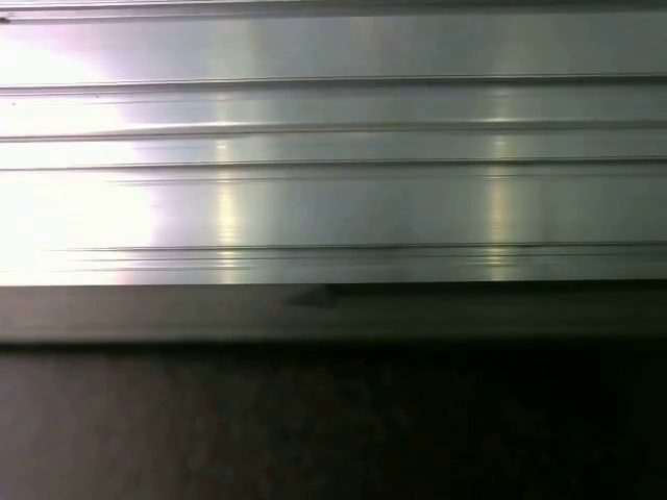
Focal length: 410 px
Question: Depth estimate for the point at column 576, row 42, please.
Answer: 7.7 in.

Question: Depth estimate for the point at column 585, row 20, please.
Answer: 7.7 in.

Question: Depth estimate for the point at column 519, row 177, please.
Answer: 8.5 in.

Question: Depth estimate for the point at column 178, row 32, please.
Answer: 7.9 in.

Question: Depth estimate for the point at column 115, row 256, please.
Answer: 8.9 in.

